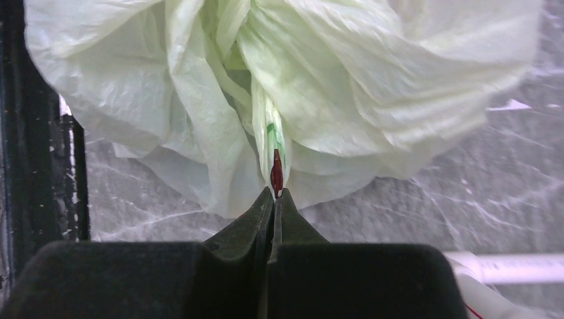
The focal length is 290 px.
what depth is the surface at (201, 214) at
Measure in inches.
10.7 inches.
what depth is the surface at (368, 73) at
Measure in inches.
5.1 inches.
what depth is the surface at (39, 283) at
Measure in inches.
1.2 inches.
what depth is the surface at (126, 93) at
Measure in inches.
5.4 inches.
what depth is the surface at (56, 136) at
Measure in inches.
10.5 inches.
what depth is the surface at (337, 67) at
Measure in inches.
5.4 inches.
